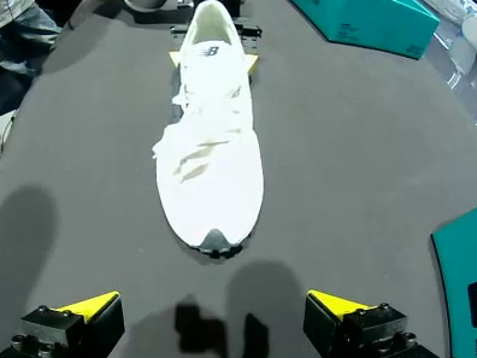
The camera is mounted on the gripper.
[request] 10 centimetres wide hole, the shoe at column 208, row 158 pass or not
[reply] yes
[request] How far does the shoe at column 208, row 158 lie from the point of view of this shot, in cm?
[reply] about 20.9 centimetres
